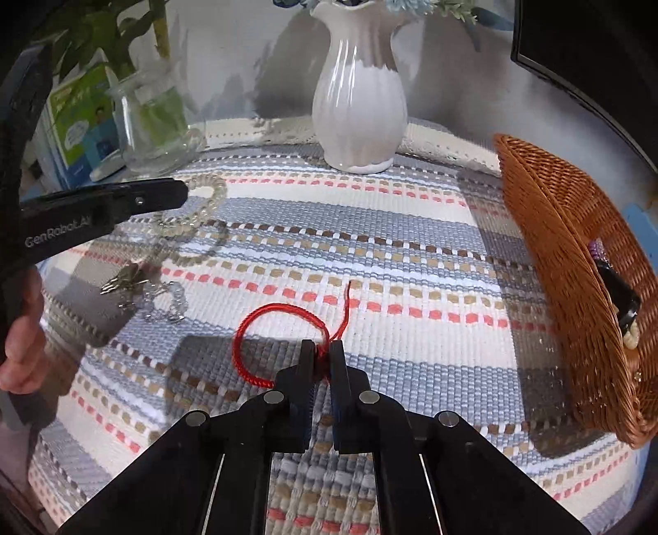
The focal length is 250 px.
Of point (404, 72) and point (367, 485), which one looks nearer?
point (367, 485)

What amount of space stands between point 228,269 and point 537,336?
0.22m

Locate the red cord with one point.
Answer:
[263, 324]

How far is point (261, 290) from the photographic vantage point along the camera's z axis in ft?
0.51

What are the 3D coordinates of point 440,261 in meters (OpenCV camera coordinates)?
(0.083, -0.014, 0.167)

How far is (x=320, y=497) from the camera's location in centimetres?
8.5

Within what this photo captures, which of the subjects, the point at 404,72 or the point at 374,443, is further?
the point at 404,72

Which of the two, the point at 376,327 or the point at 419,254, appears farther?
the point at 419,254

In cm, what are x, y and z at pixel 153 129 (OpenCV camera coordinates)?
(-21.5, -19.2, 22.2)

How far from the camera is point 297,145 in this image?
28.4 cm

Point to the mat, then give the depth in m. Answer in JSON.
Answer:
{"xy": [411, 230], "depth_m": 0.186}

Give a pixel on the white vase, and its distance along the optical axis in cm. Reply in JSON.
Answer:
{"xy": [357, 95], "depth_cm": 16.7}

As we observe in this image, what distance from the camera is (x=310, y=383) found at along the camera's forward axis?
0.286ft

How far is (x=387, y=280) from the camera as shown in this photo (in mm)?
158

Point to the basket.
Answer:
(576,255)

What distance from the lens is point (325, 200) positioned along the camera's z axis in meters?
0.21

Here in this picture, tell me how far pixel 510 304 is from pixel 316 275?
13.8 cm

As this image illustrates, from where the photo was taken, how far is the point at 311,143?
0.930 ft

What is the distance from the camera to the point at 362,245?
0.18m

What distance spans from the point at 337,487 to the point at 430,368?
7.8cm

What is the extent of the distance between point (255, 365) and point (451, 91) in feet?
1.29
